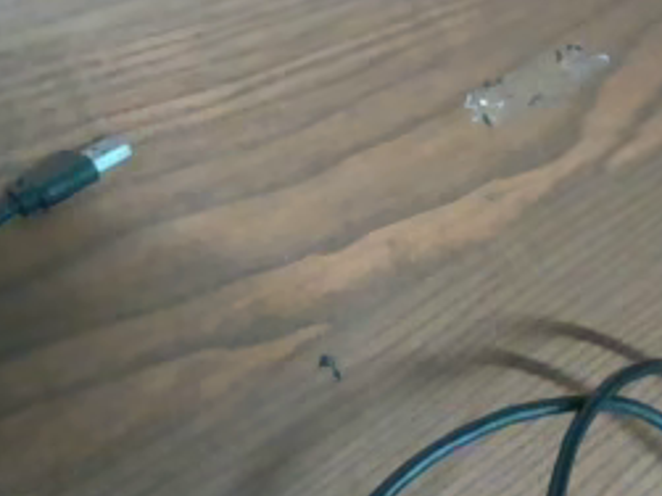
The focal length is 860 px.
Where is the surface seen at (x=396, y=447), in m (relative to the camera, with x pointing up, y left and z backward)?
(-0.058, -0.019, -0.248)

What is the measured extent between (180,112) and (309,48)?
57 mm

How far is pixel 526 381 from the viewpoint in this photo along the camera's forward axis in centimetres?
27.2

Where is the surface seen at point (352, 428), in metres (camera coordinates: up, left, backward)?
(-0.052, -0.006, -0.247)

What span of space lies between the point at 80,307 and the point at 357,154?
0.346 feet

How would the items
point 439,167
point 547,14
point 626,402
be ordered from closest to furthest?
1. point 626,402
2. point 439,167
3. point 547,14

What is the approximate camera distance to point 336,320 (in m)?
0.260

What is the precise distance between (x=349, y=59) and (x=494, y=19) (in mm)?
73

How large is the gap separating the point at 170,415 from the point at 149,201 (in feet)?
0.214

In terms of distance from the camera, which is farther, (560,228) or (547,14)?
(547,14)

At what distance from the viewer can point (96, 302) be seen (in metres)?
0.239

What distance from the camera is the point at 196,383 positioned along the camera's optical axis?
23.8 centimetres

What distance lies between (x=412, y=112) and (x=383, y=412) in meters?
0.113

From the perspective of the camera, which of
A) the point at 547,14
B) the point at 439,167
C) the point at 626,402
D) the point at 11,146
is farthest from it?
the point at 547,14

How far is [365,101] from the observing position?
30.3 centimetres

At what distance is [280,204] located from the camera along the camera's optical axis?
0.273 meters

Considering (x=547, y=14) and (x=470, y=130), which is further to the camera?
(x=547, y=14)

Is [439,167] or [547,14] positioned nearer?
[439,167]

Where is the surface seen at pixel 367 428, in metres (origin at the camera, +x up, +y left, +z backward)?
(-0.052, -0.011, -0.248)

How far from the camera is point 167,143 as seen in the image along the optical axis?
27.0cm

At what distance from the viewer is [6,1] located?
274 mm

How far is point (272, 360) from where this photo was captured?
0.248 metres

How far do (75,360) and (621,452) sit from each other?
170 millimetres
